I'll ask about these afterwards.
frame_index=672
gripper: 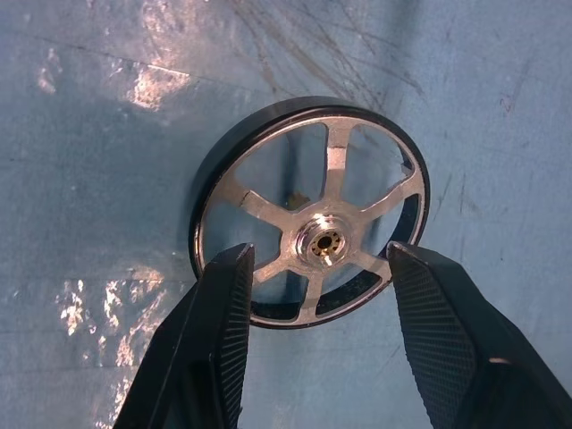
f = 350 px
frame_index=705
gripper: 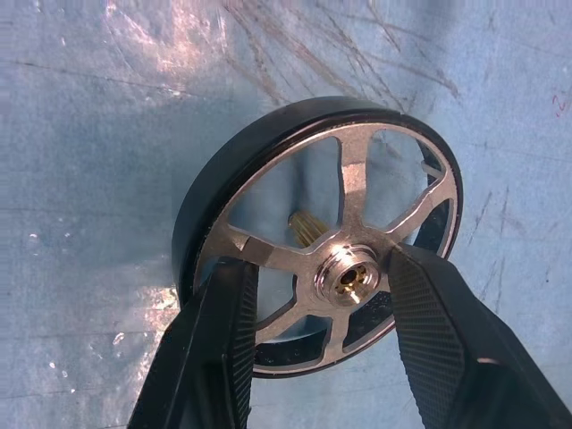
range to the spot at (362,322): 115 mm
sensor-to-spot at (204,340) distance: 62 mm
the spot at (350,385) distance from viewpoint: 159 mm
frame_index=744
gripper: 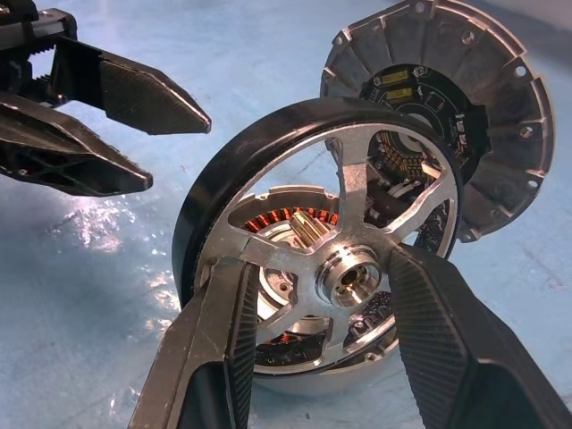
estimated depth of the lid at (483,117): 110 mm
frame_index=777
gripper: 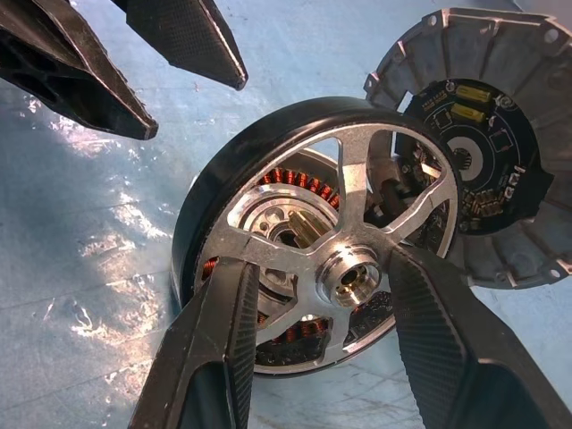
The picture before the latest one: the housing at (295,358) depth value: 114 mm
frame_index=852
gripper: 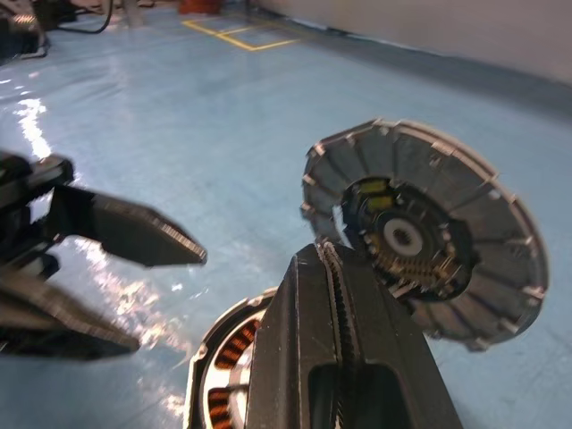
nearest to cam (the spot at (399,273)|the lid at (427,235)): the lid at (427,235)
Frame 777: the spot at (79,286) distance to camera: 133 mm
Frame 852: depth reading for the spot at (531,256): 93 mm
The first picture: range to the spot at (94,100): 108 mm
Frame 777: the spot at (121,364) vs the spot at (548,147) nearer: the spot at (548,147)
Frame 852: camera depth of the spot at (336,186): 135 mm
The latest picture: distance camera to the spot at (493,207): 93 mm
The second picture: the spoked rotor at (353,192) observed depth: 87 mm
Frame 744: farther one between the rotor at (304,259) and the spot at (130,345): the spot at (130,345)
